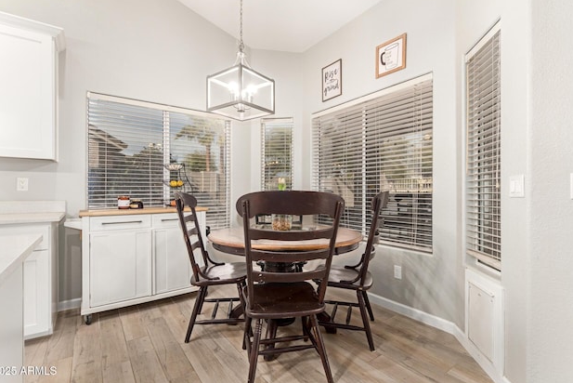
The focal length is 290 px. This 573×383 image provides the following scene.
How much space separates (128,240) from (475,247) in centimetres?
289

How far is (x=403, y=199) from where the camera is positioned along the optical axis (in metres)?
2.76

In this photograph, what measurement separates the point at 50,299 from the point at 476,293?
3.11 m

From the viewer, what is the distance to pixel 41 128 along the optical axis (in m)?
2.37

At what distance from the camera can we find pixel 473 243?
2.10 metres

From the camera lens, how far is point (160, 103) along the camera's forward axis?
129 inches

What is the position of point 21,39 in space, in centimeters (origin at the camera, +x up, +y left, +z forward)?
(121, 211, 228)

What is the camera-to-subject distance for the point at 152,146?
10.9ft

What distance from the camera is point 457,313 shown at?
2.23 m

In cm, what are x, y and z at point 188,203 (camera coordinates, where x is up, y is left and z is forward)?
(-9, 74, 218)

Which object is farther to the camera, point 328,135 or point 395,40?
point 328,135

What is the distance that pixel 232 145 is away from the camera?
3883 millimetres

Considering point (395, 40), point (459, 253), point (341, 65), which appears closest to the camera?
point (459, 253)

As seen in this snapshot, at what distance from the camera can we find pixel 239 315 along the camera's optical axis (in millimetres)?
2374

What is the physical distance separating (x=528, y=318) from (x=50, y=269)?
3149mm

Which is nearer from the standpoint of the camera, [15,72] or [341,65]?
[15,72]

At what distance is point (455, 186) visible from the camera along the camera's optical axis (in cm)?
227

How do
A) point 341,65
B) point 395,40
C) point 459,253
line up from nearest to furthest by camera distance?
point 459,253 < point 395,40 < point 341,65

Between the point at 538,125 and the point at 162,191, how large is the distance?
11.0 feet

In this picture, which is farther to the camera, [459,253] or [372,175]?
[372,175]

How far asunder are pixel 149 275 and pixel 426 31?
338 cm

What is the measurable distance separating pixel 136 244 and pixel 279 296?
166 centimetres

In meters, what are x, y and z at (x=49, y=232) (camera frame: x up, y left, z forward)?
(-0.32, 1.84, 2.22)
